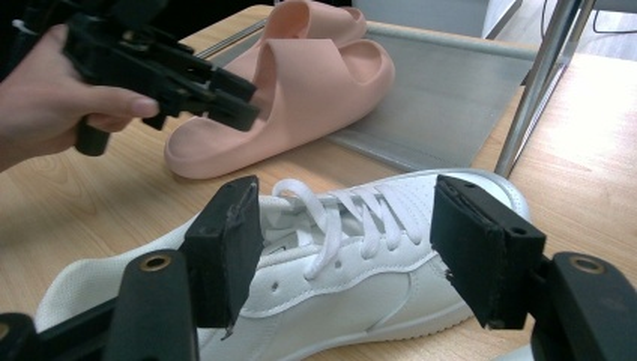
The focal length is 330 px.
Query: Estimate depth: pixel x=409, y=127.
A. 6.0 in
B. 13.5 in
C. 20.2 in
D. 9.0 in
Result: B. 13.5 in
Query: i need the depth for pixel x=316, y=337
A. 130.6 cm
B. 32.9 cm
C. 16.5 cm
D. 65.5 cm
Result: C. 16.5 cm
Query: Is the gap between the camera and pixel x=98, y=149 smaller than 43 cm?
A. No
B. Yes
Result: B. Yes
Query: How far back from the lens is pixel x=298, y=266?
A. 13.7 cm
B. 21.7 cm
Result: A. 13.7 cm
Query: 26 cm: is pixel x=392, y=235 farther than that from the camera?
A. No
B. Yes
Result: A. No
